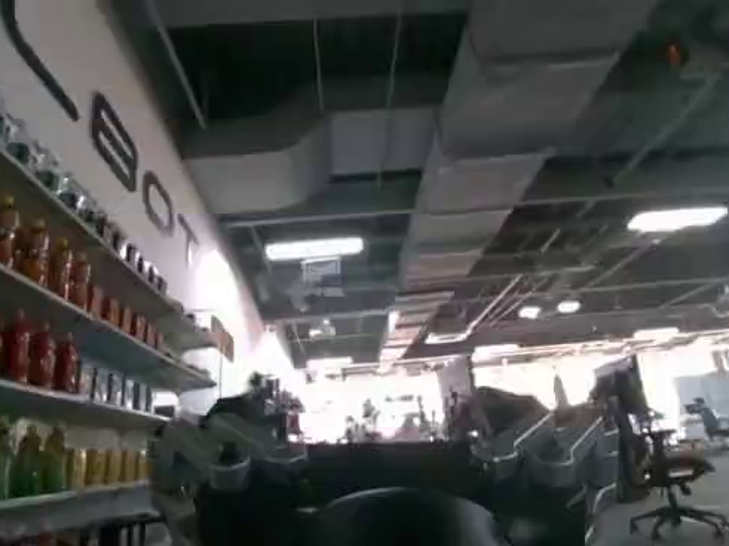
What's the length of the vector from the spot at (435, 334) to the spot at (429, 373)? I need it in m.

0.4 meters

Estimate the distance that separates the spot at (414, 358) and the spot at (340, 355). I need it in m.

~0.7 meters

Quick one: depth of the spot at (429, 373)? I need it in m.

It's roughly 4.6 meters from the lens.

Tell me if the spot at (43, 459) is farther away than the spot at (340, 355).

Nope

